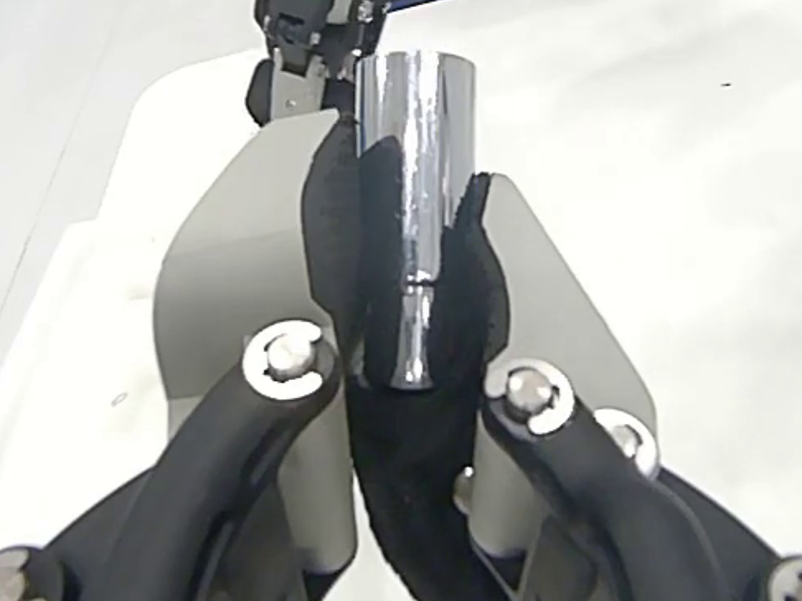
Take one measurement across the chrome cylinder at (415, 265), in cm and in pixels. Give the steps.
True size: about 5.4 cm
Edge pixels: (415, 52), (415, 388)
Size in the image = 388 - 52 = 336 px
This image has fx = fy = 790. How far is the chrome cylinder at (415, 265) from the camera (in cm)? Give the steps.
Distance = focal length * true size / size in the image = 790 * 5.4 / 336 = 12.7 cm
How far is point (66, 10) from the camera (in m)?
2.371
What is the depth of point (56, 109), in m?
1.978
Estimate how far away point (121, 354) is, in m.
0.474
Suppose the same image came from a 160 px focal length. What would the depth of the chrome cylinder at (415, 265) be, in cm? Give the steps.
Distance = focal length * true size / size in the image = 160 * 5.4 / 336 = 2.6 cm
